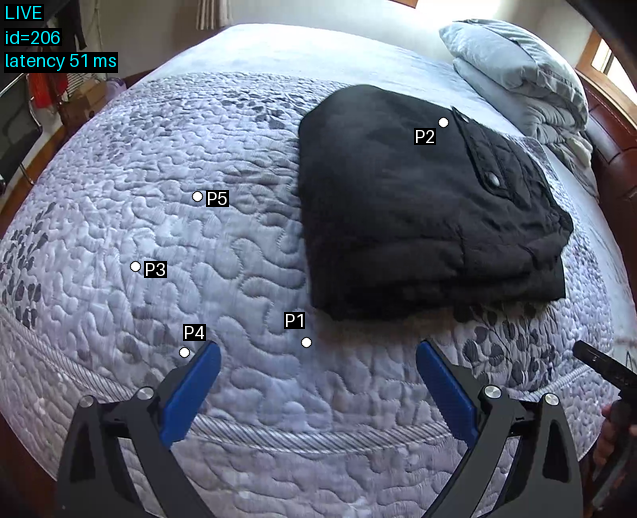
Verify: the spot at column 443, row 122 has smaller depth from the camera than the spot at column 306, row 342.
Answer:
no
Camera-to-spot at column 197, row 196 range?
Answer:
That's 0.207 meters.
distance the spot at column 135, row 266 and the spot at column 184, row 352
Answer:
That's roughly 0.086 meters.
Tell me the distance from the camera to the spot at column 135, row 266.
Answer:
It's about 0.163 meters away.
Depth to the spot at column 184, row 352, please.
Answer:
Close to 0.145 meters.
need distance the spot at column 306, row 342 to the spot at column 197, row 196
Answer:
approx 0.166 meters
